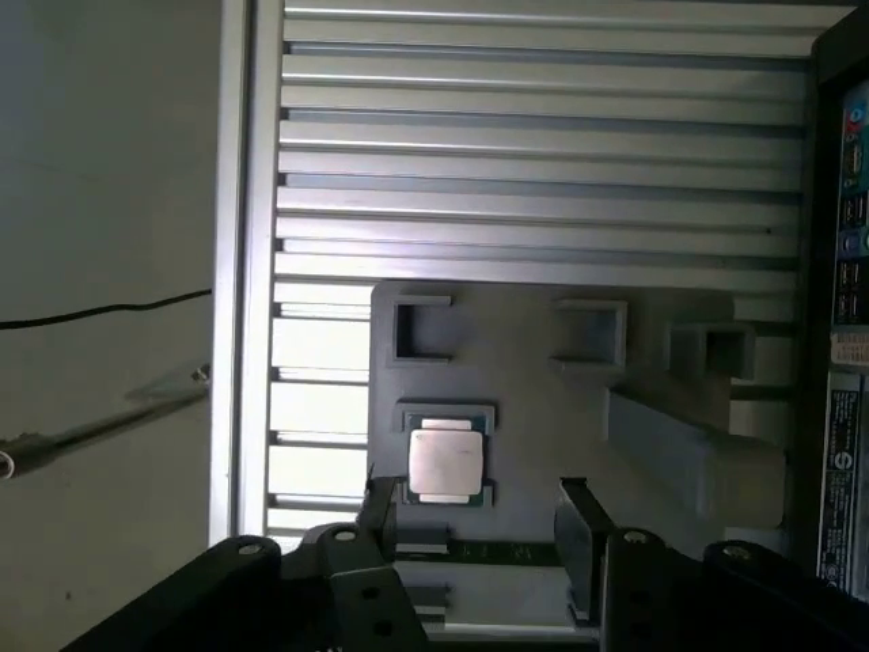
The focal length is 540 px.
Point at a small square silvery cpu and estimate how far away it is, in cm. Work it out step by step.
Pixel: (444, 461)
Endpoints: (446, 429), (446, 503)
Apparent size = 503 - 429 = 74 px
Physical size ~ 4.4 cm
Depth = focal length * physical size / apparent size = 540 * 4.4 / 74 = 32.1 cm
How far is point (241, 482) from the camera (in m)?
0.335
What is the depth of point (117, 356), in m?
1.179
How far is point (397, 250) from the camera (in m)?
0.329
